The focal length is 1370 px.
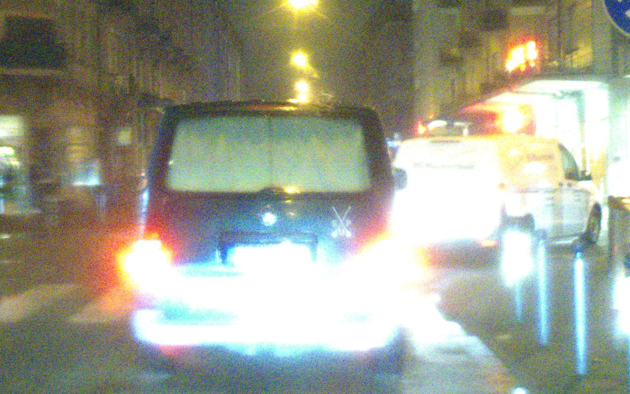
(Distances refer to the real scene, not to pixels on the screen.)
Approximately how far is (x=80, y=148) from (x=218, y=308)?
1531 inches

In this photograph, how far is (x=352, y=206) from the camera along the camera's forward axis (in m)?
8.71

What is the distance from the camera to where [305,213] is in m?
8.70

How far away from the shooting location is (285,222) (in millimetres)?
8712

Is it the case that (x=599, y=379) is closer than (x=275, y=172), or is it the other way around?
(x=275, y=172)

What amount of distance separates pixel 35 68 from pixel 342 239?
3501 centimetres

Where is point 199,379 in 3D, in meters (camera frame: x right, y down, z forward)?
(-0.74, 1.17, 8.80)

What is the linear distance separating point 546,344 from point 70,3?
3449 cm

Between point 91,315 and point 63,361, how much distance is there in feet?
9.65

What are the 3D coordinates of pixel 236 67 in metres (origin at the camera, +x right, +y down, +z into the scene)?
(-0.50, -0.83, 8.80)

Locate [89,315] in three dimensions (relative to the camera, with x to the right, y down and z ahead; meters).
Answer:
(-2.21, 1.16, 13.43)

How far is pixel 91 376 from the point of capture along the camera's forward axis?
963 centimetres

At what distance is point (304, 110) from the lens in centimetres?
880

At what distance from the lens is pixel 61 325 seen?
12.8 meters

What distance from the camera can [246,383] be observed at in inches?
344

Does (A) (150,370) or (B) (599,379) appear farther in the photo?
(B) (599,379)

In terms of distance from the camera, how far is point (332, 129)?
8886mm

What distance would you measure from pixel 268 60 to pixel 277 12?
31cm

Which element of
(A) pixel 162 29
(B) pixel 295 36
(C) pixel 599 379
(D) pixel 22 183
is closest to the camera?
(B) pixel 295 36

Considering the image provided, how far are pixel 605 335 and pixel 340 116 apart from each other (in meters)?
2.20

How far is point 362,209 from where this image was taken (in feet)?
28.8

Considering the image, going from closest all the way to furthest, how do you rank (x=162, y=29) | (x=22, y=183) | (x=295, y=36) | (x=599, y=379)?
(x=295, y=36) → (x=599, y=379) → (x=22, y=183) → (x=162, y=29)

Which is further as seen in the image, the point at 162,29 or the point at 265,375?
the point at 162,29
